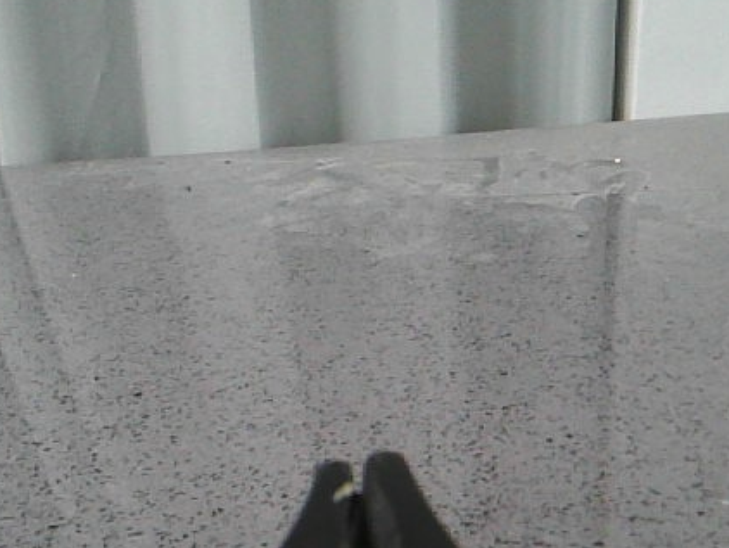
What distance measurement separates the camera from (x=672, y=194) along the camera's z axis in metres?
0.539

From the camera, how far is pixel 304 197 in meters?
0.588

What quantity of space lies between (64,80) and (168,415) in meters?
0.476

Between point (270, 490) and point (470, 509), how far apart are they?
0.216ft

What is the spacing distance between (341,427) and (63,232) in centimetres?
31.4

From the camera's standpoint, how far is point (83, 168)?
701 millimetres

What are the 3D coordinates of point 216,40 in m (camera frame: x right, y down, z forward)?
(-0.121, -0.191, 0.703)

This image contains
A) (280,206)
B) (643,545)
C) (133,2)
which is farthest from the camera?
(133,2)

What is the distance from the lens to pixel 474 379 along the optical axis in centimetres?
33.9

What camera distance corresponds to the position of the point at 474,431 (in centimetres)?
30.4

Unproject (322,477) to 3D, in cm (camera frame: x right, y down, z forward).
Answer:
(-0.5, 2.5, 10.3)

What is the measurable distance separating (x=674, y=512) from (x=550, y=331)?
127 millimetres

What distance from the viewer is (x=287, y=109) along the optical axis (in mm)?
728

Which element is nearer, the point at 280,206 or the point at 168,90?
the point at 280,206

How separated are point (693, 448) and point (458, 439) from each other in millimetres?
78

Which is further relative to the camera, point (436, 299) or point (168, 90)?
point (168, 90)

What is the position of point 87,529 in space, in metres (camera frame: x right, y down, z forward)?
(-0.087, 0.080, 0.266)

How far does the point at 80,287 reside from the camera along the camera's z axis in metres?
0.458

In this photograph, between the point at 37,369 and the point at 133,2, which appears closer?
the point at 37,369

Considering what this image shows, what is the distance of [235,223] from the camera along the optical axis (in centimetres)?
54.5

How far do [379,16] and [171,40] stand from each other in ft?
0.561

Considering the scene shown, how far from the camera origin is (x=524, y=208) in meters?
0.537

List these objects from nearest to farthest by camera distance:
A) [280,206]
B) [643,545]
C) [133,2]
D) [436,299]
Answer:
[643,545] → [436,299] → [280,206] → [133,2]
